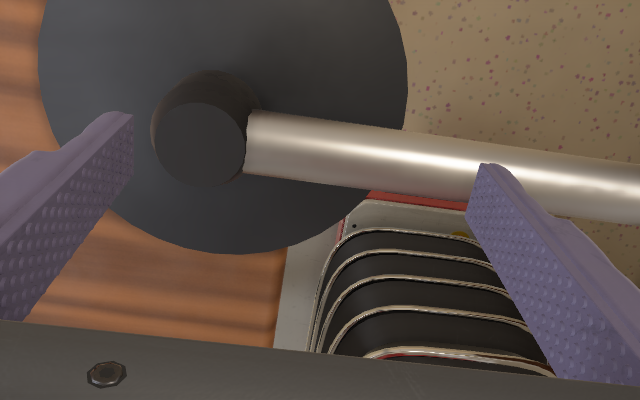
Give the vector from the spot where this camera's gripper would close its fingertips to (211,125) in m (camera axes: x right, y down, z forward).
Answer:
(-0.047, -0.024, 0.055)

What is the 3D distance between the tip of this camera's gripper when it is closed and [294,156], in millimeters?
66

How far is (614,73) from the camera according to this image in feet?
3.83

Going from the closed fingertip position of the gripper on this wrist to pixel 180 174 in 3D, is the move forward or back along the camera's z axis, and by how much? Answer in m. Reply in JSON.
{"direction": "forward", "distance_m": 0.066}

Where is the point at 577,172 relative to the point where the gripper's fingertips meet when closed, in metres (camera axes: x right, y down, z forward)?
(0.139, -0.002, 0.077)

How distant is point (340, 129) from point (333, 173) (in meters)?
0.02

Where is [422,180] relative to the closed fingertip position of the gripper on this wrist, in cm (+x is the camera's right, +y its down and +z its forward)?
(5.7, 0.2, 7.2)

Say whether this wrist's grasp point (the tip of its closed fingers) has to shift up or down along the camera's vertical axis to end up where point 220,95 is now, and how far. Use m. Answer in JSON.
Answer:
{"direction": "up", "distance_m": 0.039}

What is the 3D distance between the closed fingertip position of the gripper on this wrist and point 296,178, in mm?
77

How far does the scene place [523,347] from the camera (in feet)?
2.64

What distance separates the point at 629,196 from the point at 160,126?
0.24 m

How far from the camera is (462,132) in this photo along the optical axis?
1216 millimetres

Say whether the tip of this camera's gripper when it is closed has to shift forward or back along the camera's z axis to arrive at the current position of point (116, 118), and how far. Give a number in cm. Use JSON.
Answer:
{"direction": "back", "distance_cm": 1.9}

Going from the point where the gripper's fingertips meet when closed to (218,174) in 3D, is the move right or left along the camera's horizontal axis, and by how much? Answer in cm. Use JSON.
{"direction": "left", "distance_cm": 4.6}

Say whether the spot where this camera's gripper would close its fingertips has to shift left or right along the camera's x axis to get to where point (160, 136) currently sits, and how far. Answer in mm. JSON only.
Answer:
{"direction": "left", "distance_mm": 72}

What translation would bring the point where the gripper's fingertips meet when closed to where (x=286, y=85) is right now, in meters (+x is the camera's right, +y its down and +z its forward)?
(-0.015, -0.057, 0.123)

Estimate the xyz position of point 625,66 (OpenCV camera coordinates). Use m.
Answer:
(0.649, -0.283, 1.162)

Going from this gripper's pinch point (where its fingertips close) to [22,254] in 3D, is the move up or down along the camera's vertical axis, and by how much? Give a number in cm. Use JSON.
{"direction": "down", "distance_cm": 2.4}

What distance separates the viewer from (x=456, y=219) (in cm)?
106.1
